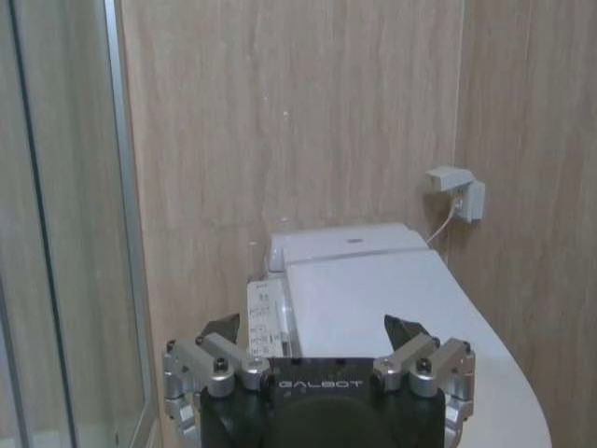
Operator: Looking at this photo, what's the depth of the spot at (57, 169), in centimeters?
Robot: 54.8 centimeters.
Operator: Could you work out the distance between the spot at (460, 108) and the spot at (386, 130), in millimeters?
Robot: 275 millimeters.
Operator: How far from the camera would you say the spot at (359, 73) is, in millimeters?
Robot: 972 millimeters.
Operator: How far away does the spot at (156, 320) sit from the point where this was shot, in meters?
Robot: 0.961 meters.
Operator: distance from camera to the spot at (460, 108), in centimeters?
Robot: 105.4 centimeters.
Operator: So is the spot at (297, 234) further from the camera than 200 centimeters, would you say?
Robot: No.
